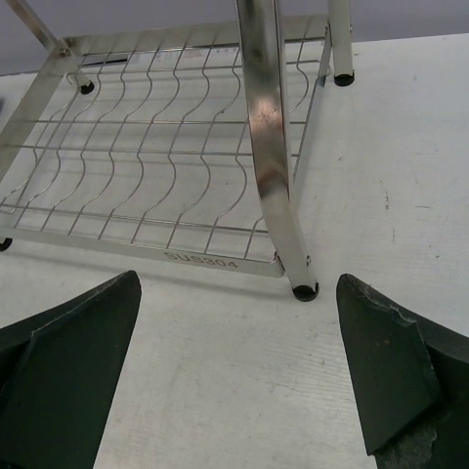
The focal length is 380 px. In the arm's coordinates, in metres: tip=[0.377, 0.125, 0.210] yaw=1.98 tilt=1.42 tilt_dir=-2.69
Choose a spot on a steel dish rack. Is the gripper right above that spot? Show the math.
Steel dish rack: at (153, 144)
Where the gripper would land: (308, 377)
Gap right in the picture ≈ -0.173 m
Gap up in the picture ≈ 0.285 m
Picture right, in the arm's axes = (cos(yaw), sin(yaw)) = (cos(1.98), sin(1.98)) = (-0.398, 0.917)
Picture up, in the arm's axes = (-sin(yaw), cos(yaw)) = (-0.917, -0.398)
Move = gap right × picture right + gap up × picture up = -0.173 × (-0.398, 0.917) + 0.285 × (-0.917, -0.398) = (-0.192, -0.272) m
Goal = tip + move = (0.377, 0.125) + (-0.192, -0.272) = (0.185, -0.147) m
Length of the move = √((-0.192)² + (-0.272)²) = 0.333 m
Lined up (within 0.02 m)? 0.333 ≥ 0.02, so no
